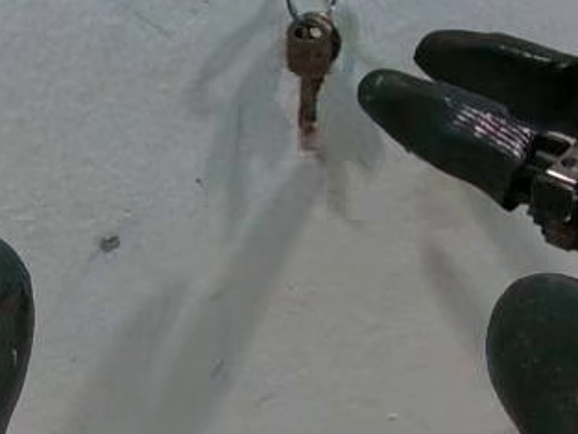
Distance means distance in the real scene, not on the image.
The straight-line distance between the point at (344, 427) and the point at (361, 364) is 1.4 inches.
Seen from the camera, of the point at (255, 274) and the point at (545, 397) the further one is the point at (255, 274).
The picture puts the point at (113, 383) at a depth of 11.8 inches.
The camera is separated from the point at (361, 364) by 13.8 inches.
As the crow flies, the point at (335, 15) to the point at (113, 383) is 6.6 inches.
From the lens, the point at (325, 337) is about 13.3 inches away.
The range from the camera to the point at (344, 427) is 14.2 inches.
